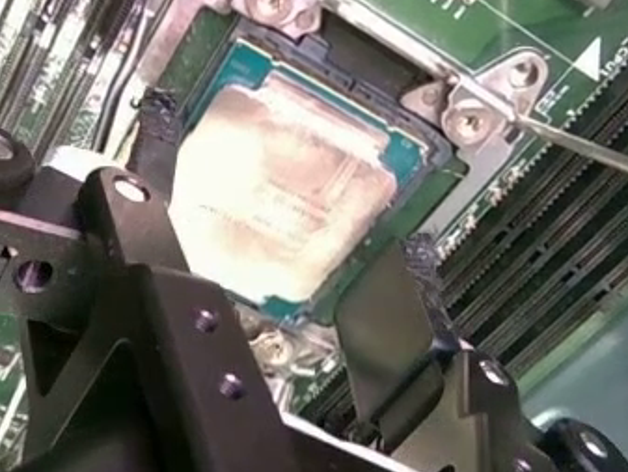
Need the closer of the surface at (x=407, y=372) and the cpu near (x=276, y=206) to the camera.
The surface at (x=407, y=372) is in front.
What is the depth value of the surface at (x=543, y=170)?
Roughly 161 millimeters.
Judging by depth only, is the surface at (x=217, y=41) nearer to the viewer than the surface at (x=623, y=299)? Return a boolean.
true
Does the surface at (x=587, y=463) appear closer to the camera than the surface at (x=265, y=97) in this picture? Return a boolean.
true
